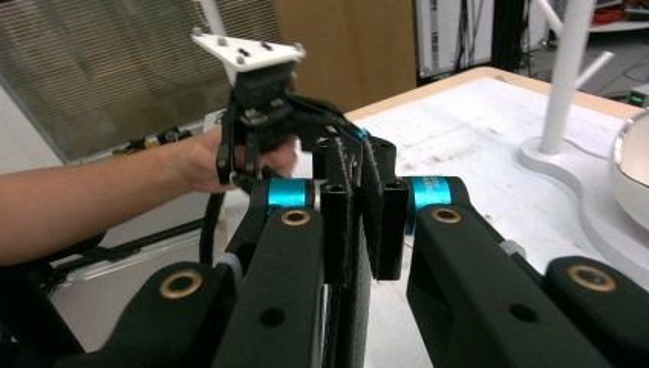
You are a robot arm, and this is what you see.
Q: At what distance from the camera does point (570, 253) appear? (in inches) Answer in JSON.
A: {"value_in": 10.8}
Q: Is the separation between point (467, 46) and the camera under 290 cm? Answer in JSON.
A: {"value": true}
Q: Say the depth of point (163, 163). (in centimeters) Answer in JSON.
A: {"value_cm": 33.7}
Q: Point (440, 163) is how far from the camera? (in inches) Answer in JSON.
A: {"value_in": 16.5}
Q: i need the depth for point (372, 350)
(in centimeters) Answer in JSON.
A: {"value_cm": 24.7}
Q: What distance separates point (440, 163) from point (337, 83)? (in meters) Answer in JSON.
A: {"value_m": 1.558}
